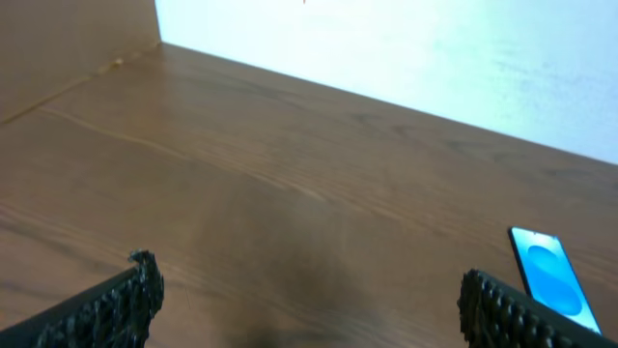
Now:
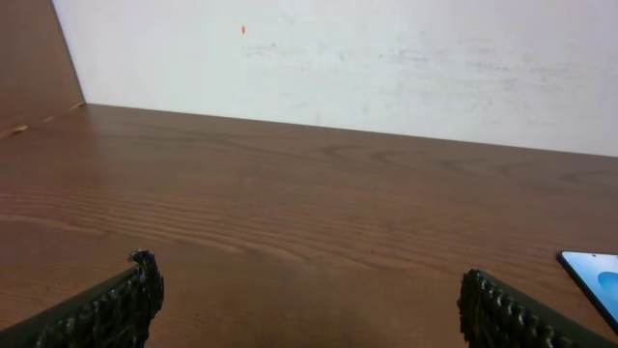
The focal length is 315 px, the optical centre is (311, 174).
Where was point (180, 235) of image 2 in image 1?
[244, 170]
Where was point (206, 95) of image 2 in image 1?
[263, 51]
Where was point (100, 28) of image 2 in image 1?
out of view
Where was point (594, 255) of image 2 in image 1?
[534, 233]
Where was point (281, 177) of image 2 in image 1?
[318, 136]
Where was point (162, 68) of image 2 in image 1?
[230, 22]
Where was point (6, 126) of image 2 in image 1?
[109, 59]
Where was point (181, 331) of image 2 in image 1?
[248, 231]
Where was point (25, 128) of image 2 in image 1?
[121, 62]
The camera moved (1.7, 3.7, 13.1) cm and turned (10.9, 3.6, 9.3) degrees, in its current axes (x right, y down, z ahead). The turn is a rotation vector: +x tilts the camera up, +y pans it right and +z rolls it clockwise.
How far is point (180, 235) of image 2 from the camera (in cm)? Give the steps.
Match in image 1: (244, 170)
Lens distortion: small
Corrected for the turn = (244, 170) rotated by (-10.9, -3.6, -9.3) degrees = (227, 244)
Parallax in x = 227 - 180 = 47 px
Pixels from centre = 227 - 311 = -84 px
Depth = (focal length * move right - pixels from centre * move ahead) / parallax = (315 * 1.7 - (-84) * 13.1) / 47 = (535.5 - (-1100.4)) / 47 = 1635.9 / 47 = 34.8 cm
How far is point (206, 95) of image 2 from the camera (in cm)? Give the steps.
Match in image 1: (263, 51)
Lens distortion: small
Corrected for the turn = (263, 51) rotated by (-10.9, -3.6, -9.3) degrees = (232, 125)
Parallax in y = 125 - 95 = 30 px
Pixels from centre = 125 - 174 = -49 px
Depth = (focal length * move down - pixels from centre * move ahead) / parallax = (315 * 3.7 - (-49) * 13.1) / 30 = (1165.5 - (-641.9)) / 30 = 1807.4 / 30 = 60.2 cm
